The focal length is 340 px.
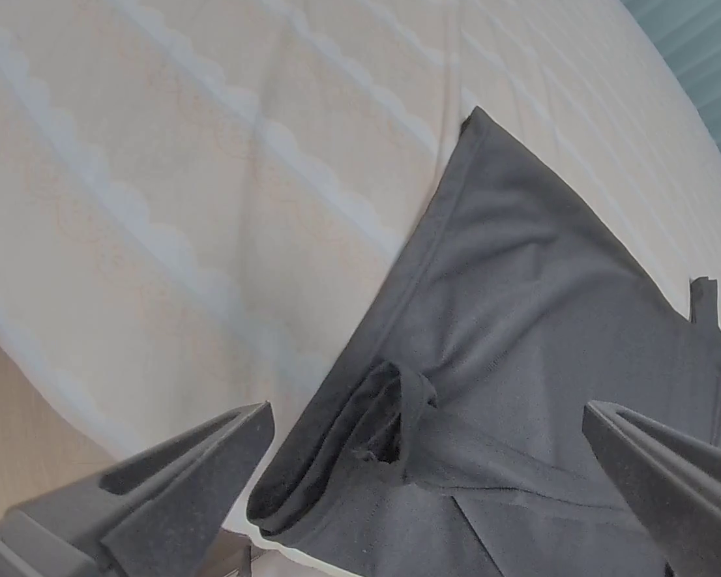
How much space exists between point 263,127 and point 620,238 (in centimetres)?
33.4

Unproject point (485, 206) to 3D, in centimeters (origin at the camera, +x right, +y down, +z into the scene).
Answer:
(7.9, -5.2, 20.0)

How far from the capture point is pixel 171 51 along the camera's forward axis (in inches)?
5.89

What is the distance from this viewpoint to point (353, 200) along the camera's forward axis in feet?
0.58

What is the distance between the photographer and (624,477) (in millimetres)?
64

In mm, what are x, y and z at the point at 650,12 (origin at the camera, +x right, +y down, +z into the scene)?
(1088, -1064, 732)

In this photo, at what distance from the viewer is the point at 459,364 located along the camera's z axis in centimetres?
17.4

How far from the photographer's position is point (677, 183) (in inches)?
15.88

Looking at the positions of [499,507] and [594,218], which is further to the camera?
[594,218]

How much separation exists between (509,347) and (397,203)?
4.23 inches

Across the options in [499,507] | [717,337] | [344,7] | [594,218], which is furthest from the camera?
[717,337]

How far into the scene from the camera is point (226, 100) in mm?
158

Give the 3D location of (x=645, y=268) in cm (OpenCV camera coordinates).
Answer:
(30.8, -1.4, 28.8)

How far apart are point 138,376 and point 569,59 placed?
1.723ft

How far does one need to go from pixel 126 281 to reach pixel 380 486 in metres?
0.14

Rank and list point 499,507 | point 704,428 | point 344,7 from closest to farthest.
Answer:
point 499,507
point 344,7
point 704,428

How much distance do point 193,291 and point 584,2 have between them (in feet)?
2.75

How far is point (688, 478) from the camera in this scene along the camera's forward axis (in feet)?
0.14

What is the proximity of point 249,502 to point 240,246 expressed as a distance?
0.367ft

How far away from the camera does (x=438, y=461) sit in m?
0.16

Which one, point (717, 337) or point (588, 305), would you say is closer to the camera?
point (588, 305)

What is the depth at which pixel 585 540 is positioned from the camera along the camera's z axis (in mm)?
192
